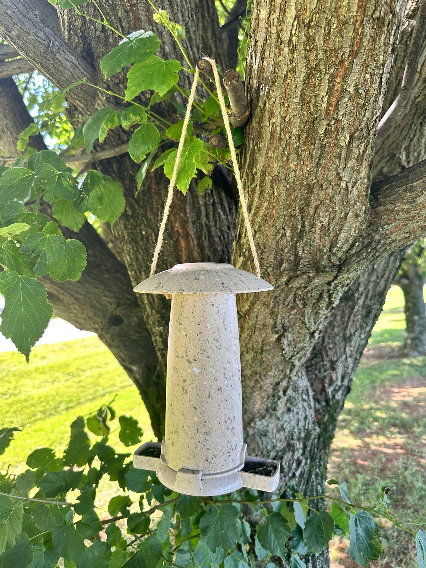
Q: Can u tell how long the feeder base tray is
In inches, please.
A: 7.1
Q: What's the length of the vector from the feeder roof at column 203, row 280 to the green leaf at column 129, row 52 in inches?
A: 11.9
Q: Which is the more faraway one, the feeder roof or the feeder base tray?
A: feeder base tray
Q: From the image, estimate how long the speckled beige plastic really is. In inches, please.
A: 11.1
